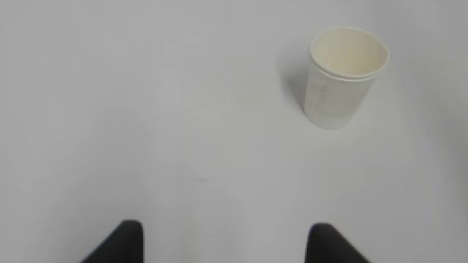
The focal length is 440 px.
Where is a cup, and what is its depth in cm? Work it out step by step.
Pixel: (348, 55)
Edge pixels: (308, 117), (363, 30)
Size in pixels = √((363 - 308)² + (117 - 30)²) = 103 px
Actual size ≈ 9.9 cm
Distance from the camera = focal length × actual size / size in pixels = 440 × 9.9 / 103 = 42.3 cm
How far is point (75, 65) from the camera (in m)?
0.50
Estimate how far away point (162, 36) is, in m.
0.54
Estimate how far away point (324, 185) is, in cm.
40.4
